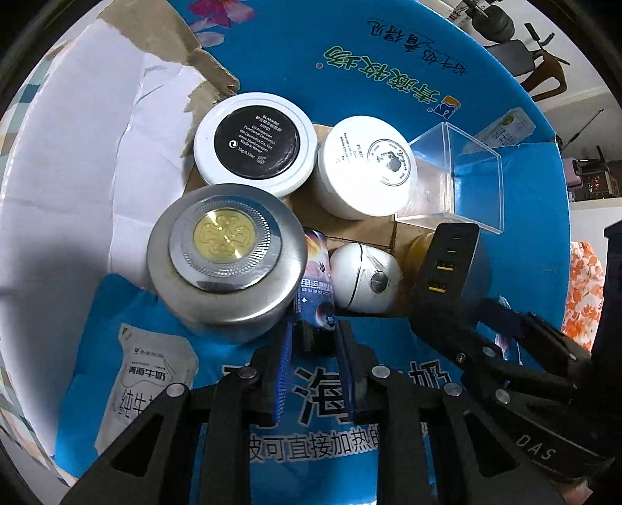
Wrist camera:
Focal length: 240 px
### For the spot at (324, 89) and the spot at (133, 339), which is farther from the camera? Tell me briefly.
The spot at (324, 89) is the more distant one.

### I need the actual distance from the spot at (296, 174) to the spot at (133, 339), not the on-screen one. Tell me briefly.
About 125 mm apart.

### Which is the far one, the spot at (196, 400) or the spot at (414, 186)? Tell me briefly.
The spot at (414, 186) is farther.

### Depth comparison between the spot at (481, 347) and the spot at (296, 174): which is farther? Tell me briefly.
The spot at (296, 174) is further.

